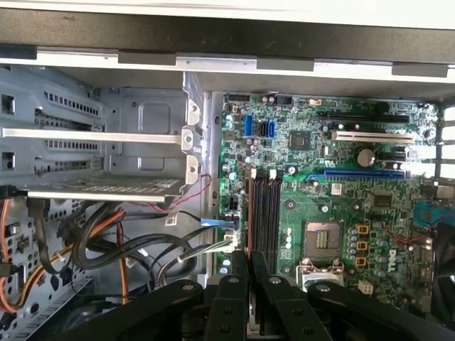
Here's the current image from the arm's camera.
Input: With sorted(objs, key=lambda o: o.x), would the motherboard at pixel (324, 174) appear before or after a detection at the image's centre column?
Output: after
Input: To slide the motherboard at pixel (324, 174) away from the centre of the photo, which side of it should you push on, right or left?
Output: left
